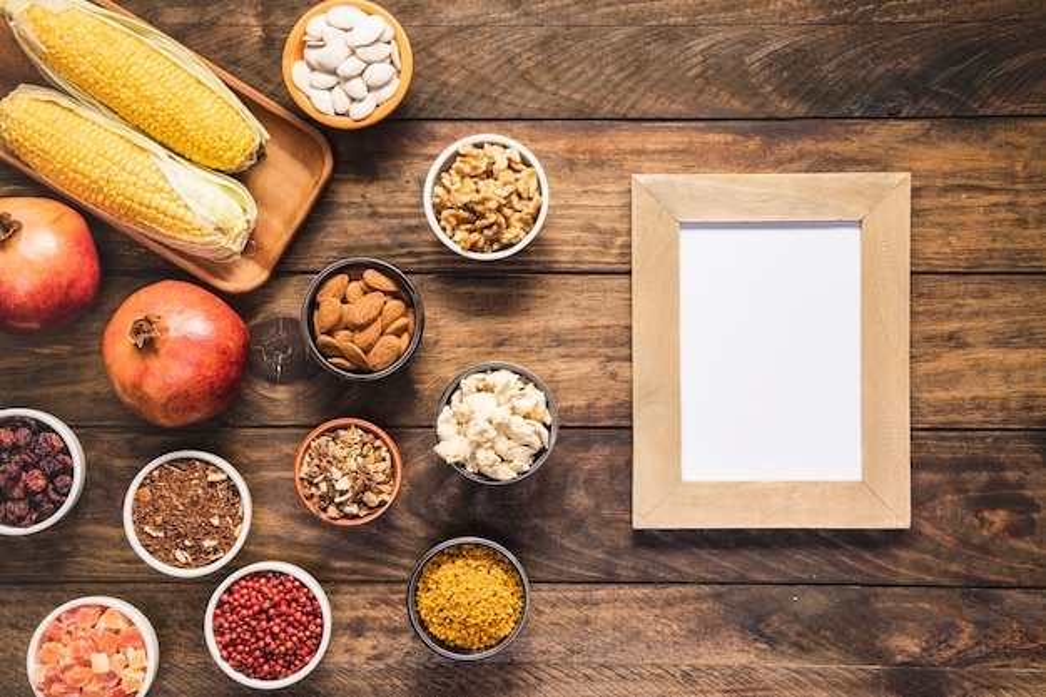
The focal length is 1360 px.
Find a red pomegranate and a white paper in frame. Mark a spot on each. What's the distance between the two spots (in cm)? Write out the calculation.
Red pomegranate: at (176, 353), depth ≈ 74.8 cm
White paper in frame: at (772, 350), depth ≈ 80.5 cm
Offset in the image plane ≈ 34.0 cm
Depth offset = 80.5 - 74.8 = 5.7 cm
Distance = √(offset in the image plane² + depth offset²) = √(34.0² + 5.7²) = 34.5 cm
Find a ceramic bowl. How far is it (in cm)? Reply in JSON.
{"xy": [182, 517], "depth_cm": 78.4}
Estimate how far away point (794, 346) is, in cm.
80.5
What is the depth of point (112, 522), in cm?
81.3
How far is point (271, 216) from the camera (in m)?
0.80
